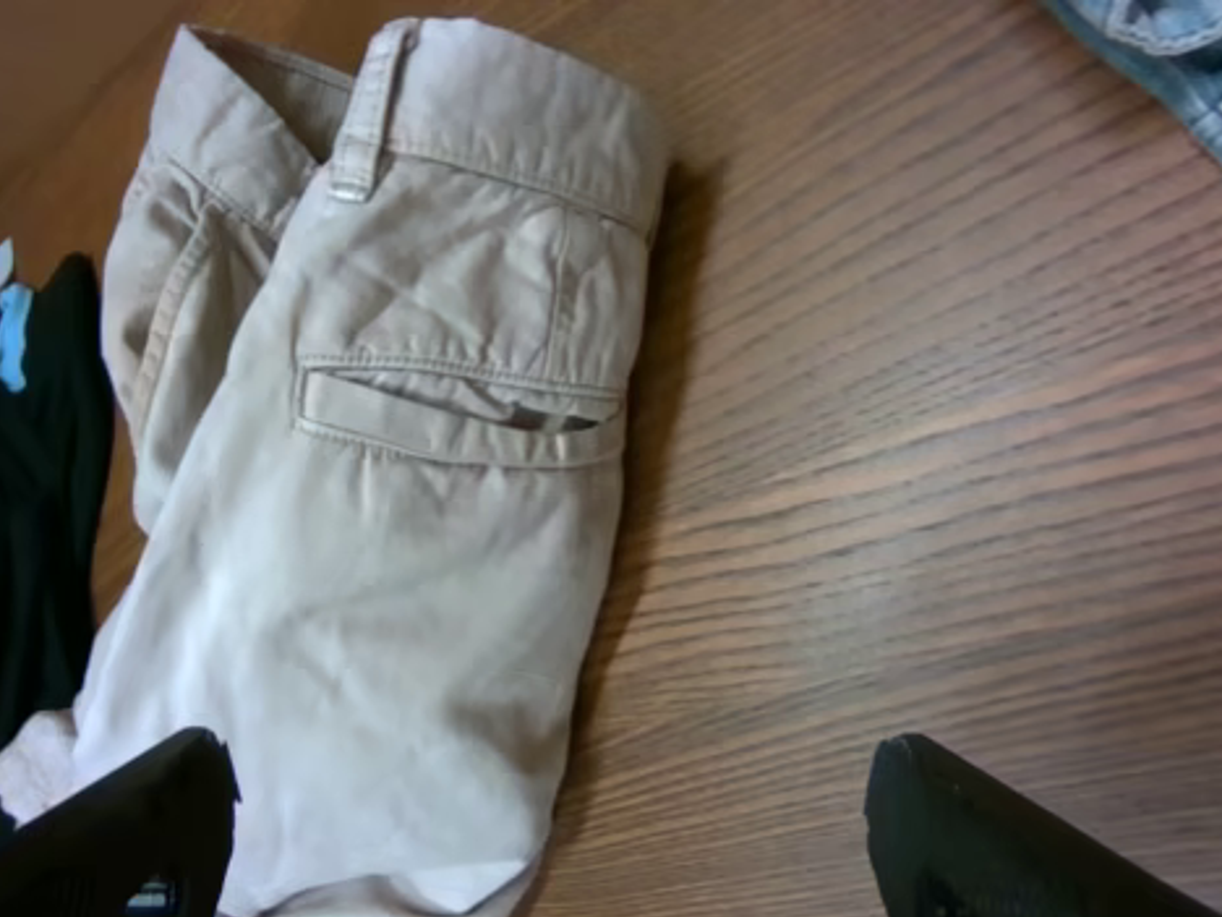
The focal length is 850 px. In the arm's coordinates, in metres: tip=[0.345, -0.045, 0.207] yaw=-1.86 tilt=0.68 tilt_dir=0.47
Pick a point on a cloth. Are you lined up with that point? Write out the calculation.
Cloth: pixel (374, 327)
Going straight down, the gripper lands at: (870, 598)
Gap right in the image ≈ -0.110 m
Gap up in the image ≈ 0.079 m
Image right, in the arm's axes = (cos(yaw), sin(yaw)) = (cos(-1.86), sin(-1.86)) = (-0.285, -0.958)
Image up, in the arm's axes = (-sin(yaw), cos(yaw)) = (0.958, -0.285)
Move = gap right × image right + gap up × image up = -0.110 × (-0.285, -0.958) + 0.079 × (0.958, -0.285) = (0.107, 0.083) m
New position = tip + move = (0.345, -0.045) + (0.107, 0.083) = (0.452, 0.038) m
Distance to move = √(0.107² + 0.083²) = 0.135 m
Lined up (within 0.02 m)? 0.135 ≥ 0.02, so no
